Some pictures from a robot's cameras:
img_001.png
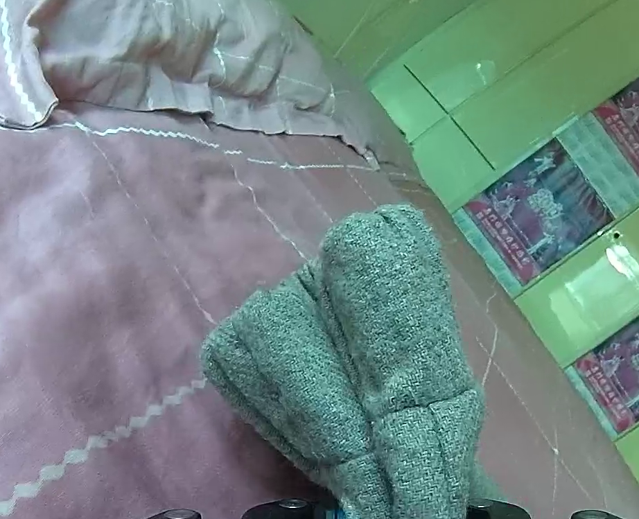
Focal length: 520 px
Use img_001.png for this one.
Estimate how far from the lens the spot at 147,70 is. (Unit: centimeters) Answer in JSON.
{"estimate_cm": 31.0}

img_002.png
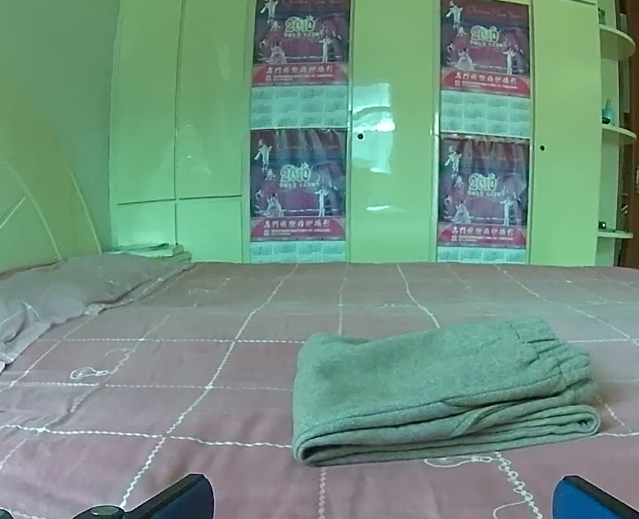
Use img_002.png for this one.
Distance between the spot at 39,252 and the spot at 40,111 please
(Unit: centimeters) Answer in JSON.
{"estimate_cm": 44.3}

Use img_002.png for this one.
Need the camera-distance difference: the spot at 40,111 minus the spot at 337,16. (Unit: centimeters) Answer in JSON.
{"estimate_cm": -53.1}

